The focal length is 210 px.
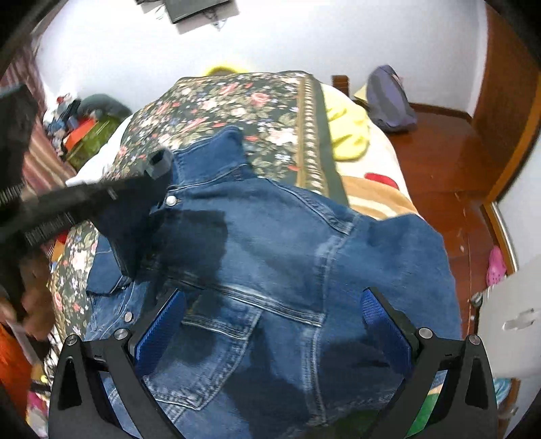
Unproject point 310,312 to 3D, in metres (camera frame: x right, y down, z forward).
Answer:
(0.035, 0.079, 0.179)

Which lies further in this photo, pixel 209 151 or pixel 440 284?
pixel 209 151

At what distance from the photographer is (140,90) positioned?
1124mm

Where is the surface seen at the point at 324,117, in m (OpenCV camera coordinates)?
(0.102, -0.218, 0.360)

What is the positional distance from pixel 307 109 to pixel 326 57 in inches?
43.32

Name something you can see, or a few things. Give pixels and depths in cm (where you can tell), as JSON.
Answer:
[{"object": "white wall", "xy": [304, 37]}, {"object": "reddish wooden floor", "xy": [440, 151], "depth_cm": 96.0}, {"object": "dark floral bedspread", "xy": [219, 100], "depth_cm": 54.9}, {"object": "crumpled yellow cloth", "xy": [348, 134], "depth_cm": 34.5}, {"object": "blue denim jacket", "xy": [287, 250], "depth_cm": 20.0}]

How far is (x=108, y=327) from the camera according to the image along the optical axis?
21.6cm

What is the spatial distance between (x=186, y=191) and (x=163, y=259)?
111 mm

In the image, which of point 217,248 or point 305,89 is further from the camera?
point 305,89

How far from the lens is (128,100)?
1172 mm

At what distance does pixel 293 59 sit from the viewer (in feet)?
3.405

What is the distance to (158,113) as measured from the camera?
0.586m

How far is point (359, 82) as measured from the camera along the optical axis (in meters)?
1.131

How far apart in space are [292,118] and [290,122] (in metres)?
0.015

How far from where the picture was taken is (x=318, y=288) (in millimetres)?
173

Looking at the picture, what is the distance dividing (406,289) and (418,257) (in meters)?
0.027

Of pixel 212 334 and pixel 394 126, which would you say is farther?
pixel 394 126

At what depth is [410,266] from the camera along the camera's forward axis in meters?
0.134
